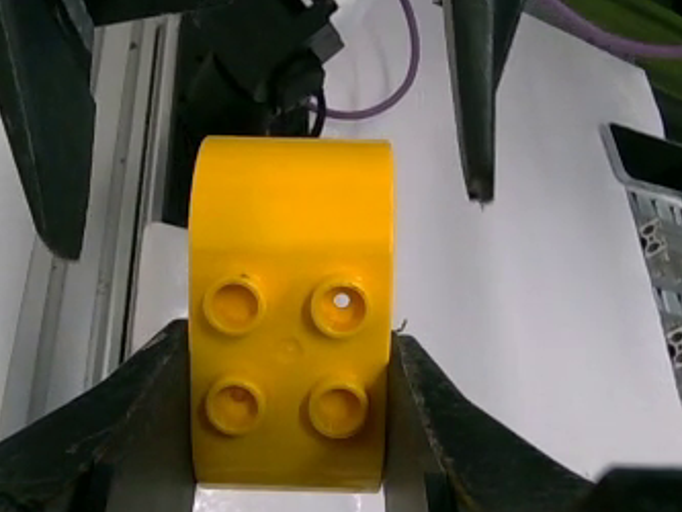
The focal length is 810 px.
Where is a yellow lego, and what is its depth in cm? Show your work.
Pixel: (293, 220)
Edges: (191, 311), (389, 316)
Span in pixels = sqrt((389 - 191)**2 + (316 - 311)**2) = 198 px
Real span ~ 3.2 cm
Depth = focal length * real span / span in pixels = 810 * 3.2 / 198 = 13.1 cm
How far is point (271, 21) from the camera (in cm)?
48.5
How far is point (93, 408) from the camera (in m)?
0.102
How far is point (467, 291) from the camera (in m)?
0.656
